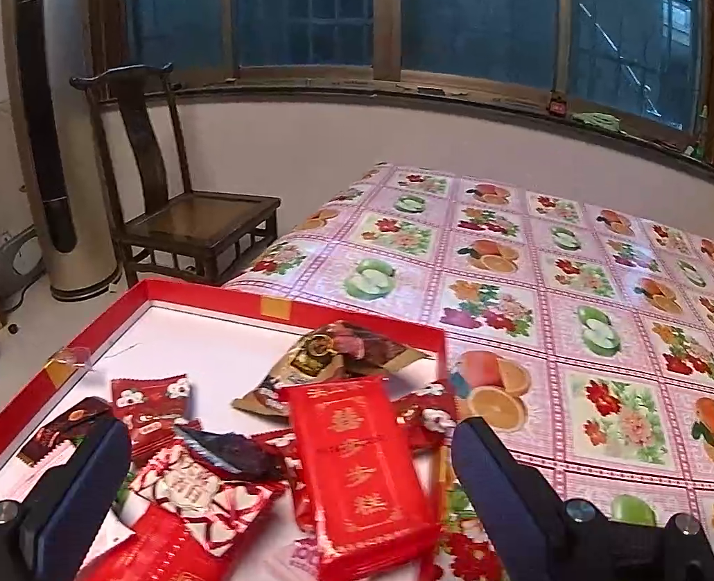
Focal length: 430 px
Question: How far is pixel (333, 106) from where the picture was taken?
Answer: 143.7 centimeters

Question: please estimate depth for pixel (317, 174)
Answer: 157.5 centimeters

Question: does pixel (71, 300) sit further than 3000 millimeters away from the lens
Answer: no

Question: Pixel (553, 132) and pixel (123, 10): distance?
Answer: 193.3 centimeters

